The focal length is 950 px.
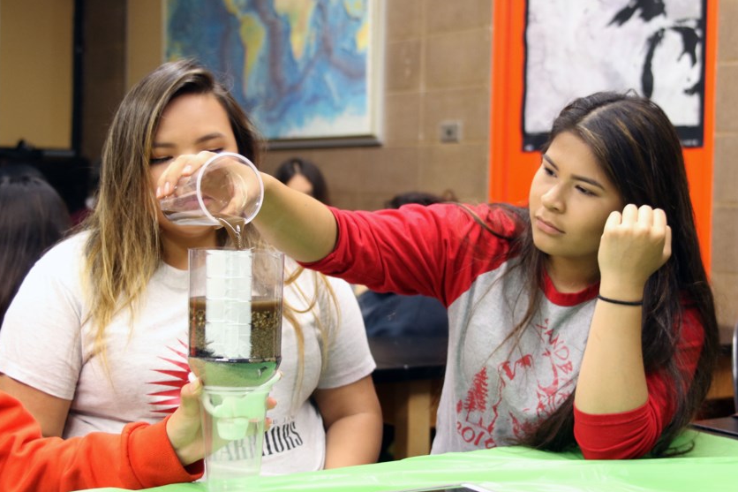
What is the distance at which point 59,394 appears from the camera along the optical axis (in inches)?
58.2

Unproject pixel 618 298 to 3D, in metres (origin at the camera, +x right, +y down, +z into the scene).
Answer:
(0.36, 0.08, 1.36)

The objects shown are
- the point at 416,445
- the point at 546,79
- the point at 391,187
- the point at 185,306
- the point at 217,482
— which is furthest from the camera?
the point at 391,187

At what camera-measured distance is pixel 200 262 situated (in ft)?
3.19

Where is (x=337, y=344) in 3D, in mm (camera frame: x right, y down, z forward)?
(-56, 176, 1693)

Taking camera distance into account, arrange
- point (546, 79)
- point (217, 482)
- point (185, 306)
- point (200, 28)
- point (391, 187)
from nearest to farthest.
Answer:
point (217, 482) → point (185, 306) → point (546, 79) → point (391, 187) → point (200, 28)

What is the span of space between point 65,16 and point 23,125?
909 mm

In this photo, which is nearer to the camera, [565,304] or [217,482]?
[217,482]

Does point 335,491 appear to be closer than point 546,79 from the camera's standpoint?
Yes

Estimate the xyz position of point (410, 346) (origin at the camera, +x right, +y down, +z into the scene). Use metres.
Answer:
(0.12, 0.28, 2.68)

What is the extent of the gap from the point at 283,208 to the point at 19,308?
0.46 m

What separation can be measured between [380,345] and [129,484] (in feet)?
5.13

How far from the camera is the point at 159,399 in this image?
1509mm

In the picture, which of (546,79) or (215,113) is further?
(546,79)

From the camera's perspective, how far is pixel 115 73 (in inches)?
272

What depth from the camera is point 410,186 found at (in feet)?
15.1

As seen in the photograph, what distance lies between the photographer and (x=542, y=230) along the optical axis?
1.50 meters

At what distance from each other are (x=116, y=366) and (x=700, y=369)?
3.04 ft

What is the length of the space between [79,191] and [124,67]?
1031 mm

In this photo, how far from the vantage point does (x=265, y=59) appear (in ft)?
17.9

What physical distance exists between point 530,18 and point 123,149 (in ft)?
9.28

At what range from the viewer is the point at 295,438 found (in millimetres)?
1621

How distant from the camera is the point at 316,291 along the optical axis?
1.68m
